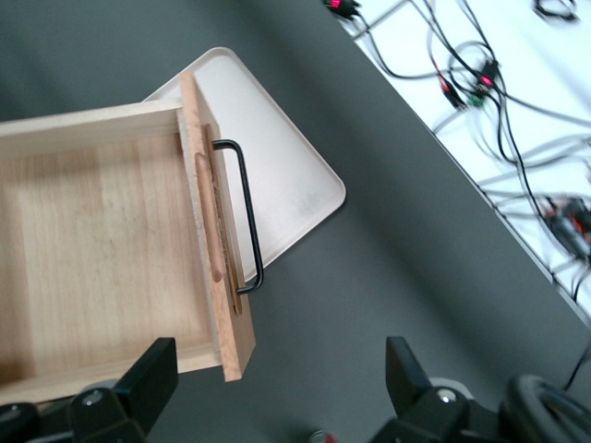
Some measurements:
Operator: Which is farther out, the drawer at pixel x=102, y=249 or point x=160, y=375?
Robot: the drawer at pixel x=102, y=249
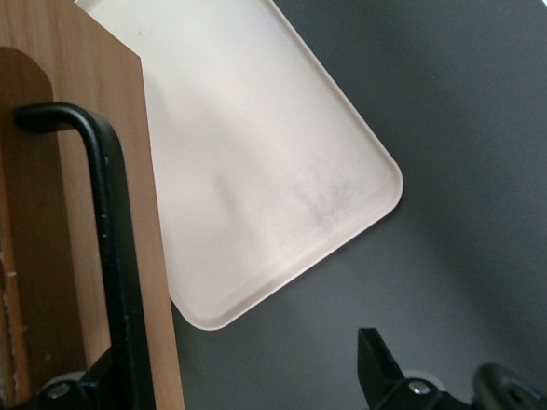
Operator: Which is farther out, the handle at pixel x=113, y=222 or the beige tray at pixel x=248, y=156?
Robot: the beige tray
